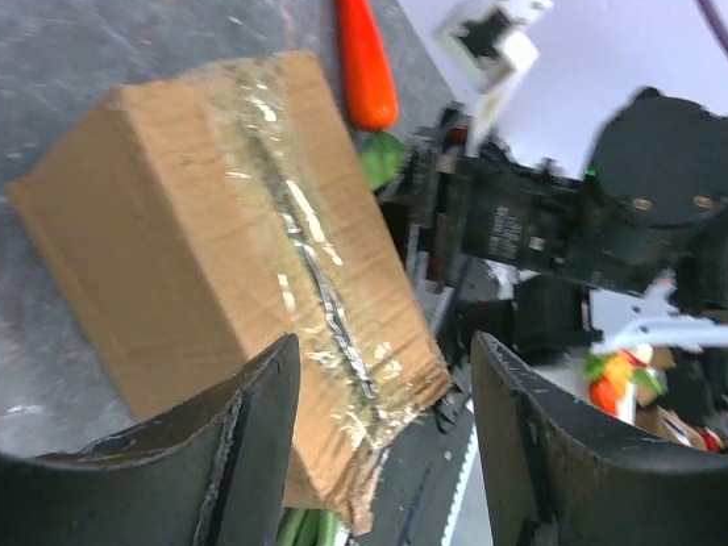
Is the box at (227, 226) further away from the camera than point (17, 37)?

No

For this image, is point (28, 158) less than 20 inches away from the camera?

Yes

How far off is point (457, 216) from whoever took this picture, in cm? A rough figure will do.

28 centimetres

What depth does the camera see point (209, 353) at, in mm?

229 millimetres

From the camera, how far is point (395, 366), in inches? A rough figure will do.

11 inches

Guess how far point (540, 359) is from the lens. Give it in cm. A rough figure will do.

47 centimetres

